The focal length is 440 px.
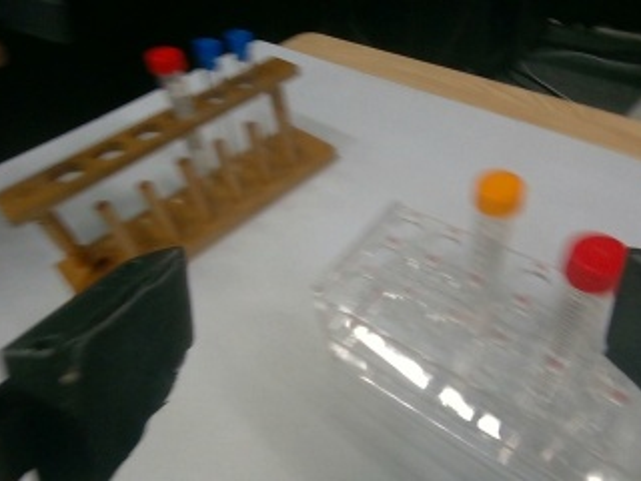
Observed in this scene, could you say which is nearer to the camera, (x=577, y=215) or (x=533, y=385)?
(x=533, y=385)

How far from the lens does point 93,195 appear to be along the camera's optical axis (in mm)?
427

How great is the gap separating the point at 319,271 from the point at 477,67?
1536mm

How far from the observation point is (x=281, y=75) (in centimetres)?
36.5

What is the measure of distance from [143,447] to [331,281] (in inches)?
5.67

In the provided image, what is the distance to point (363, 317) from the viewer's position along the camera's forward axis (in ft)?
0.685

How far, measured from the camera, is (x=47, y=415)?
0.059 m

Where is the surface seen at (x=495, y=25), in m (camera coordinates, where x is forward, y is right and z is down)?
(1.491, 0.621, -0.764)

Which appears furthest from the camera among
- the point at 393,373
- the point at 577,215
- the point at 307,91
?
the point at 307,91

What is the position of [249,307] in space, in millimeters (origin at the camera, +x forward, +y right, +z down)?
(309, -49, 47)

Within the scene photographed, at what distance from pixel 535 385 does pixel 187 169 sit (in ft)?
0.840

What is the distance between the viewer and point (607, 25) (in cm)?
177.8

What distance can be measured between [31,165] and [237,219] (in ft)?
0.893

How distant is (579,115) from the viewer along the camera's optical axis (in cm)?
44.5

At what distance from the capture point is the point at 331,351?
0.904 ft

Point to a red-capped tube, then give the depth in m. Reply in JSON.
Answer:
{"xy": [171, 67], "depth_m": 0.305}

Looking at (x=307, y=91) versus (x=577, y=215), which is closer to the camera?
(x=577, y=215)

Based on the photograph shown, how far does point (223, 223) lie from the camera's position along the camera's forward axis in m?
0.353
